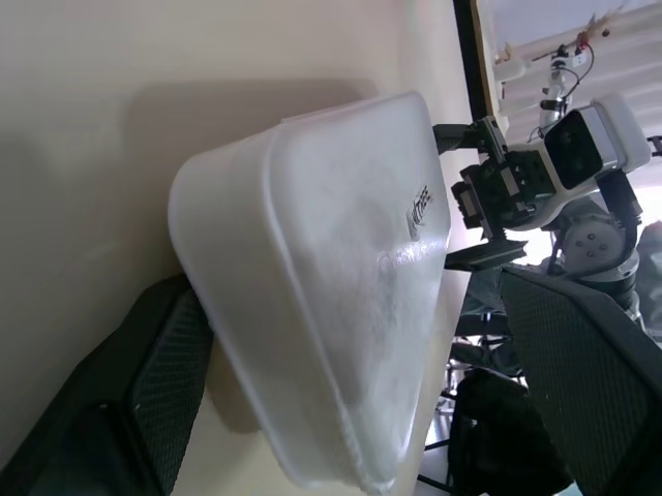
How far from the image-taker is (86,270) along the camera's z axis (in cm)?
7.2

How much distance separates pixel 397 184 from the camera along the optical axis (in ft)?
0.408

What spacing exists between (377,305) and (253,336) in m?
0.034

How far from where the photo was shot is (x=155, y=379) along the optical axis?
0.205ft

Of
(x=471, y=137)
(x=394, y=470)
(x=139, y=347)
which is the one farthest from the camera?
(x=471, y=137)

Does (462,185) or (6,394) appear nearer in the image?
(6,394)

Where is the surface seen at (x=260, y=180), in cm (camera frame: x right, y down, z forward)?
(-1.1, -1.1, 6.6)

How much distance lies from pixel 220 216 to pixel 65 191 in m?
0.028

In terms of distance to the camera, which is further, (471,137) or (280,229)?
(471,137)

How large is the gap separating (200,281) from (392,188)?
0.214 feet

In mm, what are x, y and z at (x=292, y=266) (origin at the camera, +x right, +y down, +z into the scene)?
(-6, 3, 68)

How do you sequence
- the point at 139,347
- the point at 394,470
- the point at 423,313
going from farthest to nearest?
the point at 423,313 > the point at 394,470 > the point at 139,347

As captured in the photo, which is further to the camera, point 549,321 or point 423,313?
point 423,313

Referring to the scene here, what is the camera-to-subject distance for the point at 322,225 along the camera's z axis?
72 millimetres

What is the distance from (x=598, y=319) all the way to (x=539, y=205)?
230 mm

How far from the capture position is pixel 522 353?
9.0cm

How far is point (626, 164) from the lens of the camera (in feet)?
0.786

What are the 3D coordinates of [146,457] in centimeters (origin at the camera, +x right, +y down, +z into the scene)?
(-2.8, 3.2, 6.2)

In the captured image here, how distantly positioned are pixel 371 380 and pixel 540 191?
223mm

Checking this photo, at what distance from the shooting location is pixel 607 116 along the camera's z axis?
0.780 feet

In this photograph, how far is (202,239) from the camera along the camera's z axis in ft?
0.234

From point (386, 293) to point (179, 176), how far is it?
59 mm

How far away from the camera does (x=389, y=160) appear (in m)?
0.121
